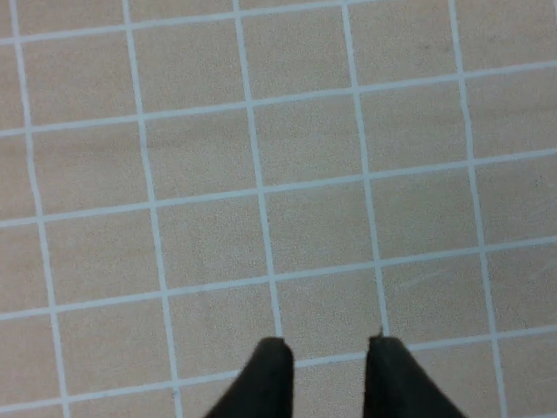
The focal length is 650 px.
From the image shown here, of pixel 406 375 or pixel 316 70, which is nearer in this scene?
pixel 406 375

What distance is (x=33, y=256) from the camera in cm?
29.3

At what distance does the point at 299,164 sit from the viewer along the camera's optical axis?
0.960 ft

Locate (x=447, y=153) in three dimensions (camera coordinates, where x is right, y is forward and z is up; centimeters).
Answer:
(7.7, 29.2, 2.5)

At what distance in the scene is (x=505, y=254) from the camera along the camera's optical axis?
11.47 inches

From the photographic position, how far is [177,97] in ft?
0.964

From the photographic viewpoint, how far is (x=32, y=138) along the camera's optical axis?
294mm

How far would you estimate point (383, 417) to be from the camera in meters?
0.093

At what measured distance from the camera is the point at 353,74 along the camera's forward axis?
0.963 ft

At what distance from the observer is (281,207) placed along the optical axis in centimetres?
29.2

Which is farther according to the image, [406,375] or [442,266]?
[442,266]

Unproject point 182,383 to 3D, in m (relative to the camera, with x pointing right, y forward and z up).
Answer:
(-0.042, 0.291, -0.077)

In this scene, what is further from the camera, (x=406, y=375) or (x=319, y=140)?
(x=319, y=140)

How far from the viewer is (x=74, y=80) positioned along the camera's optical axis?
29.5 centimetres

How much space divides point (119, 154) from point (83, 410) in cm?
11.3

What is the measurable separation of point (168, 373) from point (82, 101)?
12.6 cm

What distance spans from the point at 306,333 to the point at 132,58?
14.4cm

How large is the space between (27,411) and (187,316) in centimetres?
8.0

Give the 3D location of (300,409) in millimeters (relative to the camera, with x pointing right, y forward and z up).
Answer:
(10, 291, -90)

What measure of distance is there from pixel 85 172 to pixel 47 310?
0.206 ft

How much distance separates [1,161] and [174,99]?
0.080m
